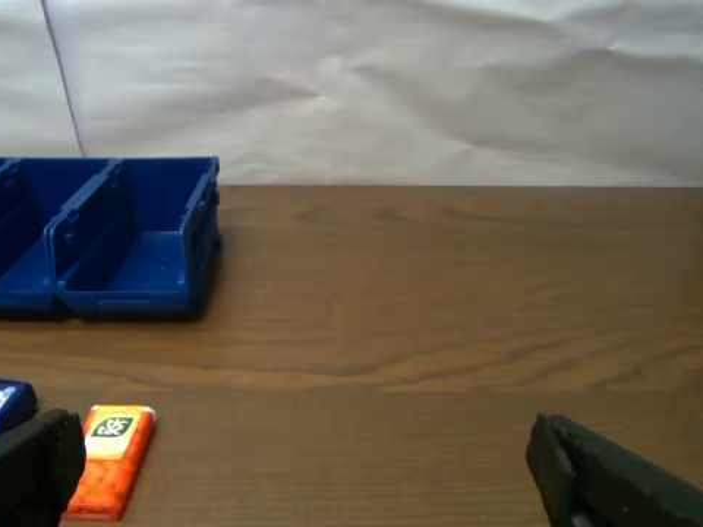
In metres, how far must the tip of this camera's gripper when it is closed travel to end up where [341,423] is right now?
0.205

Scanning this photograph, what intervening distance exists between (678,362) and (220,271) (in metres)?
0.366

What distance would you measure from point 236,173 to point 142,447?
0.384 metres

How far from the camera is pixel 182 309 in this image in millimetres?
356

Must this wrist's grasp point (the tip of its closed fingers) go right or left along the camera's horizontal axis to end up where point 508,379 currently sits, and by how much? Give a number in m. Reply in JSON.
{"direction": "right", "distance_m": 0.114}

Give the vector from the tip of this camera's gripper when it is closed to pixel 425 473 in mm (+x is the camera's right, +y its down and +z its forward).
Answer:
(48, 85, 169)

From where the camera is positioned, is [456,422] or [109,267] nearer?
[456,422]

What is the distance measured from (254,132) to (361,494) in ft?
1.374

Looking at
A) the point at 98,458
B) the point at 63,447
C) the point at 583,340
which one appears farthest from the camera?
the point at 583,340

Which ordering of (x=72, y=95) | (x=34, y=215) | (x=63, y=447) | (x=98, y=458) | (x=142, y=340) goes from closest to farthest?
(x=63, y=447) < (x=98, y=458) < (x=142, y=340) < (x=34, y=215) < (x=72, y=95)

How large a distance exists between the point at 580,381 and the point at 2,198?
491mm

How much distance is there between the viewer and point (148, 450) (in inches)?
10.49

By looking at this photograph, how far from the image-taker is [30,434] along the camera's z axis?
0.247 ft

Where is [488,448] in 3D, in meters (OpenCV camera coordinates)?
(0.079, 0.108, 0.285)

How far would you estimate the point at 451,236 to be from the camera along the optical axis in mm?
507

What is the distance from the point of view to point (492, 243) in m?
0.498

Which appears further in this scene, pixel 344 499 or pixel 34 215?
pixel 34 215

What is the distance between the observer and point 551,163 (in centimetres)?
61.2

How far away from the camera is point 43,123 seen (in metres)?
0.512

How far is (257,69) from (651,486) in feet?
1.702

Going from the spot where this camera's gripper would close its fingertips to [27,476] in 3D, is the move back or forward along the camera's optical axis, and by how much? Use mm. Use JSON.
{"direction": "back", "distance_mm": 25}

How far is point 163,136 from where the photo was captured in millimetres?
536

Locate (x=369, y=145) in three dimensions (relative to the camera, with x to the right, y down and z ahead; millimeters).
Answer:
(20, -141, 578)

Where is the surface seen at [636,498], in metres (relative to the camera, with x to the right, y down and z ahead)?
(0.042, 0.035, 0.073)

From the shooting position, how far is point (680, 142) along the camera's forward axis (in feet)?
1.998

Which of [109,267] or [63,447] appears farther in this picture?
[109,267]

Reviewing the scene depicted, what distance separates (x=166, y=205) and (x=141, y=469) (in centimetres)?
28.0
